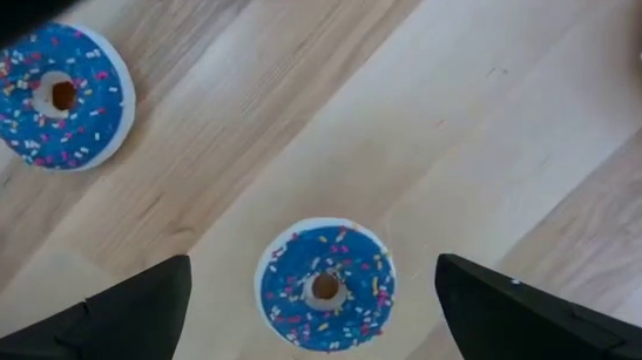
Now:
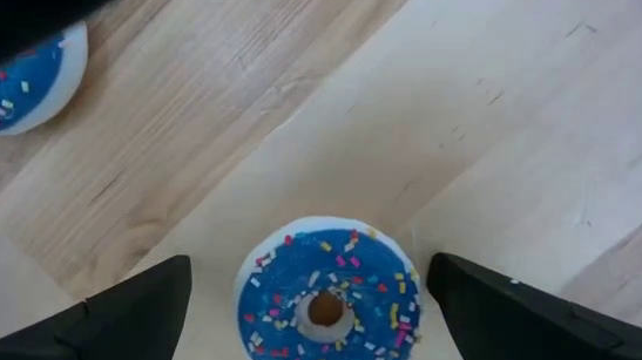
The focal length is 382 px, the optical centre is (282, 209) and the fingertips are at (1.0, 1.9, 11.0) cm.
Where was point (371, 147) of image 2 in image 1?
[351, 164]
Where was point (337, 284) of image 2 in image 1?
[333, 266]
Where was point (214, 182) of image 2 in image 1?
[232, 198]
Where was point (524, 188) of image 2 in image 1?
[464, 189]
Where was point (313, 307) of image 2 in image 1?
[316, 285]
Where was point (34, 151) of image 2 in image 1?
[93, 182]
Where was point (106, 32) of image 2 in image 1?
[148, 89]
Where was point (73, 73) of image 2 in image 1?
[127, 121]
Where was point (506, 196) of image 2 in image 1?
[452, 195]
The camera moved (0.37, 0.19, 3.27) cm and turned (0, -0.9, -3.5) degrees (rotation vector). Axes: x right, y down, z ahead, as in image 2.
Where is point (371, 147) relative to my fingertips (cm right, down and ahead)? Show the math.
Match in image 1: (351, 164)
Lens distortion: small
With the camera's turn undone = (351, 164) rotated by (0, 0.9, 3.5) degrees = (360, 168)
Disparity in y = 168 - 147 = 21 px
Pixels from centre = 168 - 209 = -41 px
Depth = (focal length × move down - pixels from centre × move ahead) / disparity = (382 × 0.19 - (-41) × 3.27) / 21 = (72.58 - (-134.07)) / 21 = 206.65 / 21 = 9.8 cm
Right of the camera = (x - centre x) × depth / focal length = (371 - 282) × 9.8 / 382 = 2.3 cm
Down from the camera = (y - centre y) × depth / focal length = (147 - 209) × 9.8 / 382 = -1.6 cm
Offset = (right, down, depth) - fingertips = (2.3, -1.6, 9.8) - (1.0, 1.9, 11.0) = (1.3, -3.5, -1.2) cm
If I closed now, would that point be between the fingertips? no
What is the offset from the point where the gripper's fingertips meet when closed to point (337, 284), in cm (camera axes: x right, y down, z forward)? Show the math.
Match in image 1: (333, 266)
Lens distortion: small
With the camera's turn undone = (333, 266) rotated by (0, 0.9, 3.5) degrees = (336, 269)
Disparity in y = 269 - 284 = -15 px
Pixels from centre = 269 - 209 = 60 px
Depth = (focal length × move down - pixels from centre × move ahead) / disparity = (382 × 0.19 - 60 × 3.27) / (-15) = (72.58 - 196.2) / (-15) = -123.62 / (-15) = 8.2 cm
Right of the camera = (x - centre x) × depth / focal length = (337 - 282) × 8.2 / 382 = 1.2 cm
Down from the camera = (y - centre y) × depth / focal length = (284 - 209) × 8.2 / 382 = 1.6 cm
Offset = (right, down, depth) - fingertips = (1.2, 1.6, 8.2) - (1.0, 1.9, 11.0) = (0.2, -0.3, -2.8) cm
If I closed now, would that point be between the fingertips? maybe
